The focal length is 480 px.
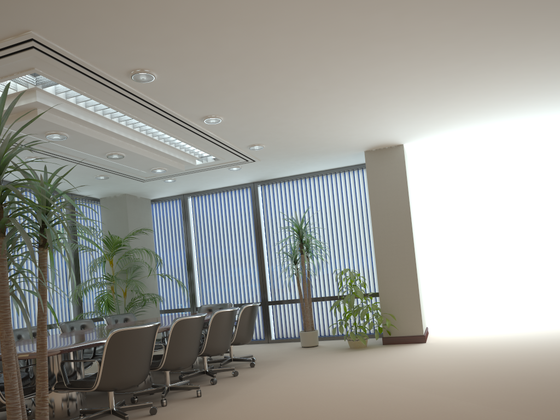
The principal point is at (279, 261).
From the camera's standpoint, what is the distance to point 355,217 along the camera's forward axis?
28.2 ft

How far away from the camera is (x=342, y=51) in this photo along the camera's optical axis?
13.6 ft

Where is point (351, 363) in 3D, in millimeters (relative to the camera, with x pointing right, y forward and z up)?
(909, 6142, -1300)

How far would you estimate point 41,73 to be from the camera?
4.03 metres

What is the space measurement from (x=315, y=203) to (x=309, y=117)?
320 centimetres

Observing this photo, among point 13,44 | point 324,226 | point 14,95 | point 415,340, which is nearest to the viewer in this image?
point 13,44

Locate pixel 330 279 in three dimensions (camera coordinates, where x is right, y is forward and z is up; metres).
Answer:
(0.91, 8.74, -0.33)

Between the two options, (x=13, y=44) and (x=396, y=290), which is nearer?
(x=13, y=44)

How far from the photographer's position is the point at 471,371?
5.05 meters

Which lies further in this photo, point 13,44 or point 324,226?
point 324,226

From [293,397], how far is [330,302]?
426cm

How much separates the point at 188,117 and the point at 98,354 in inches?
124

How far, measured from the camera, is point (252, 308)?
6.53 metres

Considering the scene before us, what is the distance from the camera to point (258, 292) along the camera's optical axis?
9.16 metres

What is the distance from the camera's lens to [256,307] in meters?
6.64

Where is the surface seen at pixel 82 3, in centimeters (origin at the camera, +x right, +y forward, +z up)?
(-129, 315, 168)

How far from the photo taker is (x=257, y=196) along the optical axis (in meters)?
9.09

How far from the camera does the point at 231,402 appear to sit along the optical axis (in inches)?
184

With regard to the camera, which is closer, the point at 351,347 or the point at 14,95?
the point at 14,95

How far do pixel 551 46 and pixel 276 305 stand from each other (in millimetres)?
5989

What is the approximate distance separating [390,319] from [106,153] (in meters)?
4.67

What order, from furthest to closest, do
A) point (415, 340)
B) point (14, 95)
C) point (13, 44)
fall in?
point (415, 340), point (14, 95), point (13, 44)

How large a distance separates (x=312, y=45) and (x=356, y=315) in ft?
15.7
